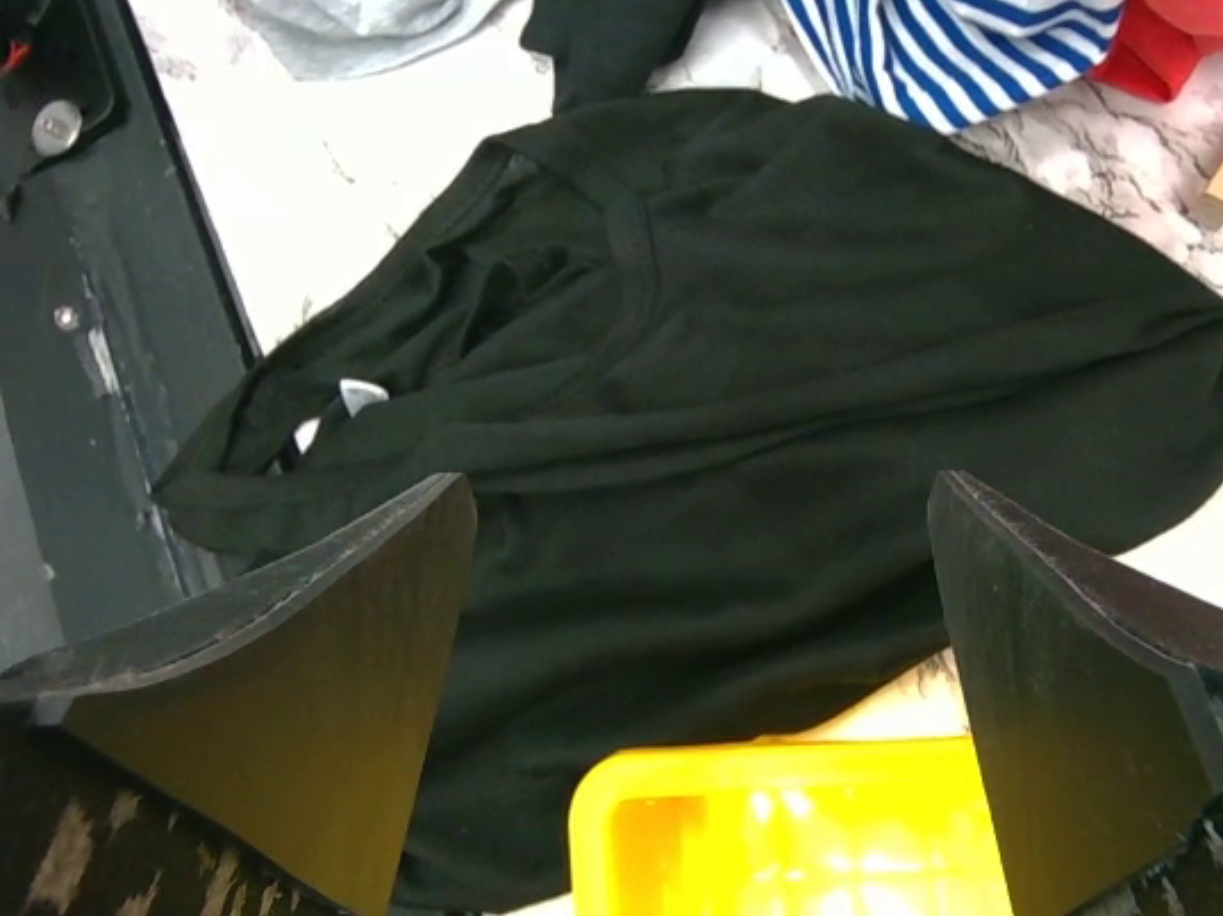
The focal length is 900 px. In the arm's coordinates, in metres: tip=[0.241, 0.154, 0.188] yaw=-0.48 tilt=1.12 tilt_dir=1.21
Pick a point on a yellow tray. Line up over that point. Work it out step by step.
Yellow tray: pixel (764, 828)
Where the gripper would land: (818, 539)
Gap right in the image ≈ -0.026 m
Gap up in the image ≈ -0.093 m
Image right, in the arm's axes = (cos(yaw), sin(yaw)) = (cos(-0.48), sin(-0.48)) = (0.887, -0.462)
Image up, in the arm's axes = (-sin(yaw), cos(yaw)) = (0.462, 0.887)
Move = gap right · image right + gap up · image up = -0.026 · (0.887, -0.462) + (-0.093) · (0.462, 0.887) = (-0.066, -0.070) m
Target = tip + move = (0.241, 0.154) + (-0.066, -0.070) = (0.175, 0.084) m
Length of the move = √((-0.066)² + (-0.070)²) = 0.096 m
Lined up before the move (within 0.02 m)? 0.096 ≥ 0.02, so no
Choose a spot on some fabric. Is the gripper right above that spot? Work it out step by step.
Fabric: pixel (699, 328)
Where the gripper would land: (818, 539)
Gap right in the image ≈ -0.036 m
Gap up in the image ≈ 0.069 m
Image right, in the arm's axes = (cos(yaw), sin(yaw)) = (cos(-0.48), sin(-0.48)) = (0.887, -0.462)
Image up, in the arm's axes = (-sin(yaw), cos(yaw)) = (0.462, 0.887)
Move = gap right · image right + gap up · image up = -0.036 · (0.887, -0.462) + 0.069 · (0.462, 0.887) = (0.000, 0.078) m
Target = tip + move = (0.241, 0.154) + (0.000, 0.078) = (0.241, 0.232) m
Length of the move = √(0.000² + 0.078²) = 0.078 m
Lined up (within 0.02 m)? 0.078 ≥ 0.02, so no
